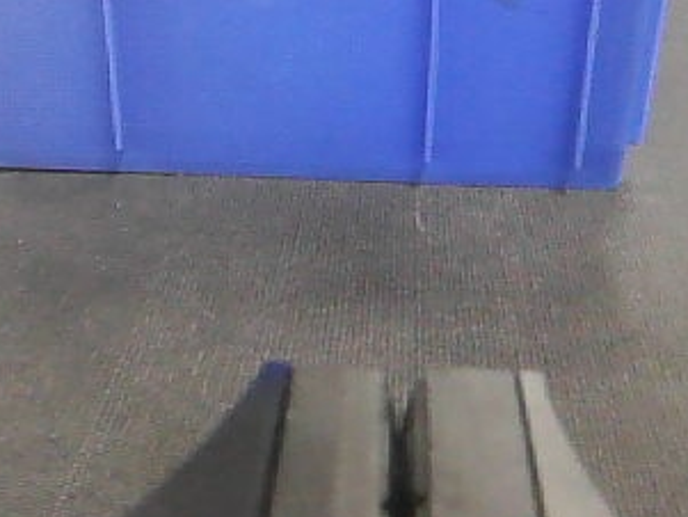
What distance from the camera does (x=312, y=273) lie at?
429mm

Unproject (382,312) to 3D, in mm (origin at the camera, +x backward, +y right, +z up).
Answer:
(-405, 14, -19)

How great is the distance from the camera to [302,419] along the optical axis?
102mm

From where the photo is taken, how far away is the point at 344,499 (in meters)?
0.090

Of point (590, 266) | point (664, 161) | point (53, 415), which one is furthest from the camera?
point (664, 161)

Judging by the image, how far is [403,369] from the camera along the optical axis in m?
0.373

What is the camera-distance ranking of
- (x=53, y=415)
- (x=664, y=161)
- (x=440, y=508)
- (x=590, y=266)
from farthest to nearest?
1. (x=664, y=161)
2. (x=590, y=266)
3. (x=53, y=415)
4. (x=440, y=508)

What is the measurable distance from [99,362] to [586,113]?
0.235 metres

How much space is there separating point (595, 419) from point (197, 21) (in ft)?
0.763

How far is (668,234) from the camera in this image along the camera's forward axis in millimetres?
470

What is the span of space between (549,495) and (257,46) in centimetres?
39.7

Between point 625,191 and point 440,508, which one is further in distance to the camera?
point 625,191

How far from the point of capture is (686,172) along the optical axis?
0.530 m

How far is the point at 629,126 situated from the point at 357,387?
414 millimetres

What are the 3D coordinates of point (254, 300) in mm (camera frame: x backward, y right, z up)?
(-409, -32, -15)

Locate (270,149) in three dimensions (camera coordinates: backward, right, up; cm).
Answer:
(-49.6, -3.2, 4.8)

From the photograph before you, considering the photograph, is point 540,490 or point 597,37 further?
point 597,37

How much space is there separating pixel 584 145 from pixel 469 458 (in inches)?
16.26

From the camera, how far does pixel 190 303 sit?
1.336 ft

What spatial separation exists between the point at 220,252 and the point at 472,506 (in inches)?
13.94

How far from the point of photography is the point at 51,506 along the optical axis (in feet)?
1.013

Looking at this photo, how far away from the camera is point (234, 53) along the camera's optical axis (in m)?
0.473
